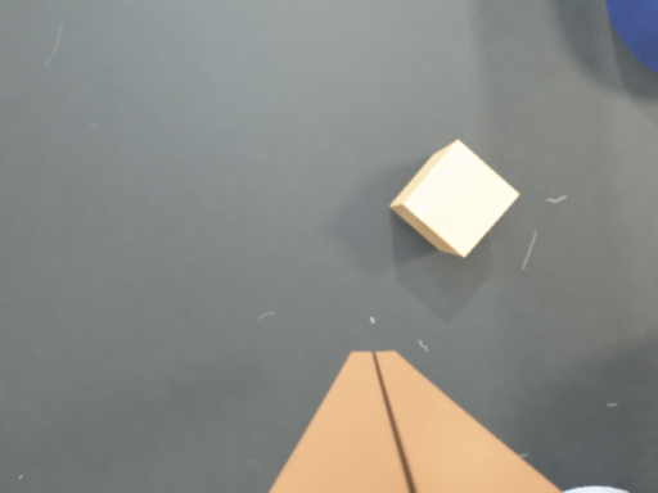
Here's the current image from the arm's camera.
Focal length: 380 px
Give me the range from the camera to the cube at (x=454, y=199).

13.2 centimeters

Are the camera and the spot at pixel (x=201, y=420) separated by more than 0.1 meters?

yes

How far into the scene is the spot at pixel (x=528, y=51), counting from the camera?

15.7 centimeters

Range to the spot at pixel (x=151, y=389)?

16.6 centimeters

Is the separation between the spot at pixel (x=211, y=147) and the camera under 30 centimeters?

yes

